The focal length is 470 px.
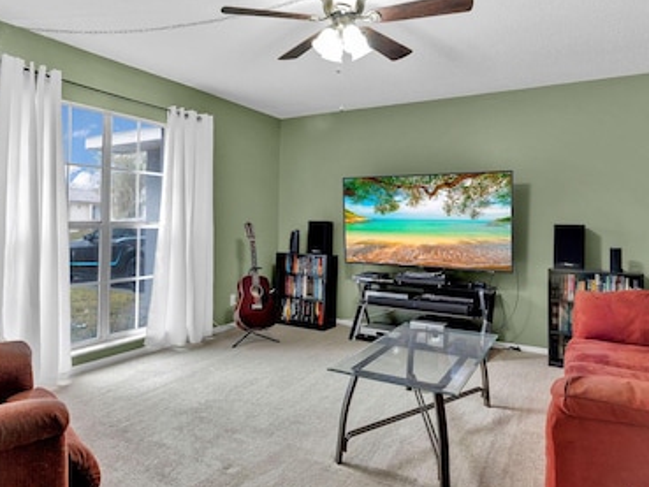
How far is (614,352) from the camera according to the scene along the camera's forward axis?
104 inches

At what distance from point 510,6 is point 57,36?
2915 mm

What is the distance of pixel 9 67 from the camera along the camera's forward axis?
2778 millimetres

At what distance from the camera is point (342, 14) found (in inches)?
85.0

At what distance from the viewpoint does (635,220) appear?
415cm

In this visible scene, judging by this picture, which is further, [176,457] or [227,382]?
[227,382]

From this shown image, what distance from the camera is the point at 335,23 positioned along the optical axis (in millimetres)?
2218

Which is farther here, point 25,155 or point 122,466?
point 25,155

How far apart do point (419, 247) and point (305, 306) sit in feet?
4.65

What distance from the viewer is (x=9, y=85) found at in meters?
2.79

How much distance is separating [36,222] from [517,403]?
3.33 metres

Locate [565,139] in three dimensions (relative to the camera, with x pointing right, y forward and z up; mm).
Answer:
(2101, 4319, 933)

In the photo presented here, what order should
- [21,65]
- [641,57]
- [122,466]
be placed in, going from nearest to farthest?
[122,466] < [21,65] < [641,57]

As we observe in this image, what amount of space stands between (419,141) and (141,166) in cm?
274

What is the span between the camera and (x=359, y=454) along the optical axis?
2439 millimetres

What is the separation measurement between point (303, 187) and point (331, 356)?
215 centimetres

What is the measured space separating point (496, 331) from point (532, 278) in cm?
58

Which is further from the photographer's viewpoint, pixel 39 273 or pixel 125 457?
pixel 39 273

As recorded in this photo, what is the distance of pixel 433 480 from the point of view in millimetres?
2224

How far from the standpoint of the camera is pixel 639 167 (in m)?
4.12

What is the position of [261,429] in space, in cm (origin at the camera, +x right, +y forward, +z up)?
(-36, 265, -101)

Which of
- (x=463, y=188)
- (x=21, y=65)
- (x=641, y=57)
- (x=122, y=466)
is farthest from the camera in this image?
(x=463, y=188)

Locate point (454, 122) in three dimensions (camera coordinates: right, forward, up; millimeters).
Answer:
(1260, 4710, 1211)
